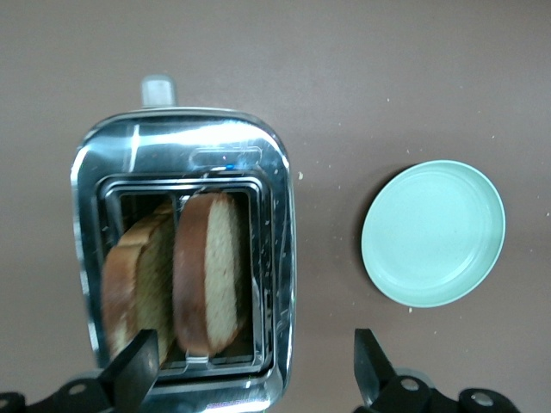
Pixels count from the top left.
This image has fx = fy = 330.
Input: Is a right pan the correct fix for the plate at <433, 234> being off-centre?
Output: Yes.
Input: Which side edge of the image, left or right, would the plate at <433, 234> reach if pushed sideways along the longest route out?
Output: Left.
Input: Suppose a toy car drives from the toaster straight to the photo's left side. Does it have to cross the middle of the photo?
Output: No.
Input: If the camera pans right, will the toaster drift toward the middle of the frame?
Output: No.
